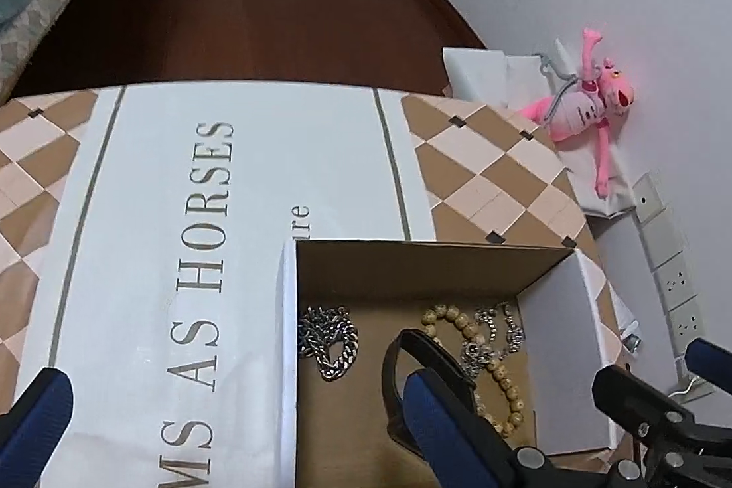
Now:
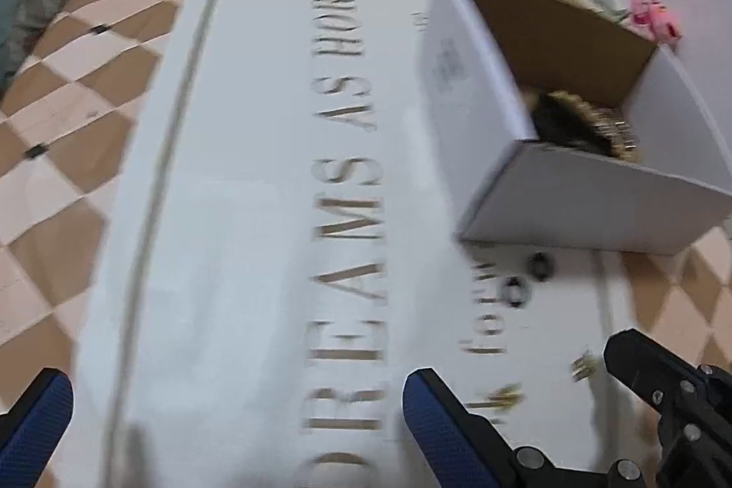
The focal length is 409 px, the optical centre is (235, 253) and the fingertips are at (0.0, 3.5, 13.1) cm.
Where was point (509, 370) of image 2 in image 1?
out of view
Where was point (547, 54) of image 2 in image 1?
[423, 274]
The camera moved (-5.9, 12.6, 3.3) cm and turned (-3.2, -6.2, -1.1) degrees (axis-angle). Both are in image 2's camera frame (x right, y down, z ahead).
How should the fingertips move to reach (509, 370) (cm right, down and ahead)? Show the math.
In image 1: out of view, so can't triangulate
Depth by eye ~ 13.6 cm
Right of the camera ~ 11.3 cm
Down from the camera ~ 4.9 cm
Offset = (right, down, depth) - fingertips = (11.3, 4.9, 13.6) - (0.0, 3.5, 13.1) = (11.3, 1.4, 0.5) cm
Between the fingers? no
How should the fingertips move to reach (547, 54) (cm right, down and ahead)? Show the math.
In image 1: (423, 274)
Lens distortion: too large to triangulate
Depth by eye ~ 16.9 cm
Right of the camera ~ 18.8 cm
Down from the camera ~ -11.9 cm
Offset = (right, down, depth) - fingertips = (18.8, -11.9, 16.9) - (0.0, 3.5, 13.1) = (18.8, -15.4, 3.8) cm
Between the fingers? no
